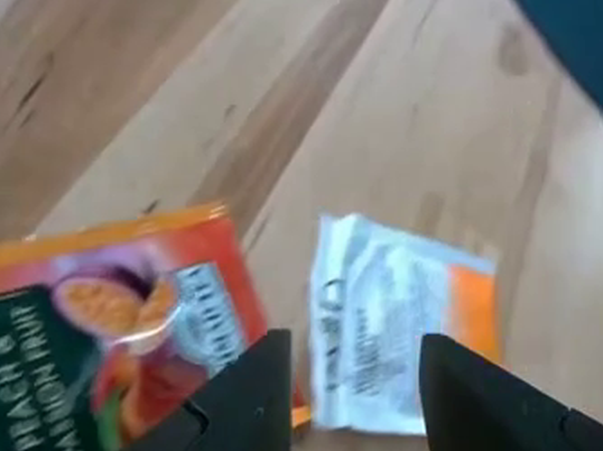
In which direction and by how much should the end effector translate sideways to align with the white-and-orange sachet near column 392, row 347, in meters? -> 0.014 meters to the right
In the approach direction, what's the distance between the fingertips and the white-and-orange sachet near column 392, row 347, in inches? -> 2.6 inches
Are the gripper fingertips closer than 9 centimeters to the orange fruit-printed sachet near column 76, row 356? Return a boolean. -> True
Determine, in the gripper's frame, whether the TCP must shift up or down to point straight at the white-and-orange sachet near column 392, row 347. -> Down
